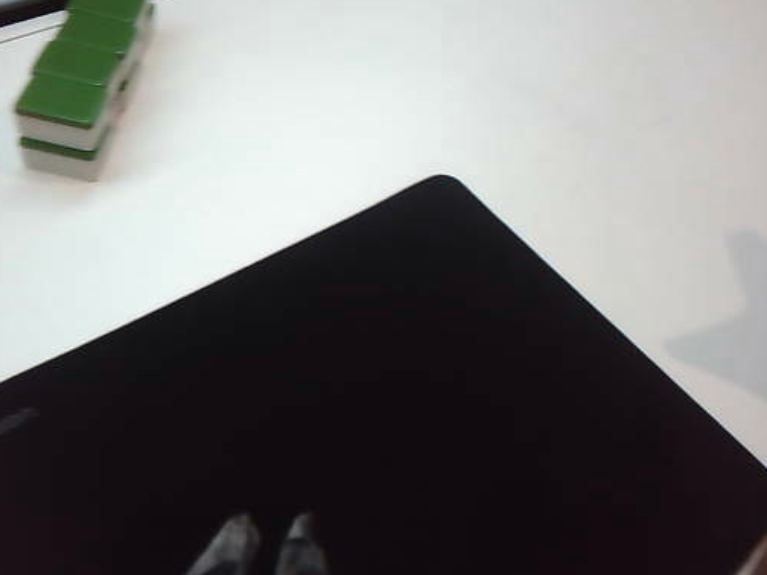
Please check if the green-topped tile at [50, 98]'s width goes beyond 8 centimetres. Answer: No.
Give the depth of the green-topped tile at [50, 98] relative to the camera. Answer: It's about 394 millimetres away.
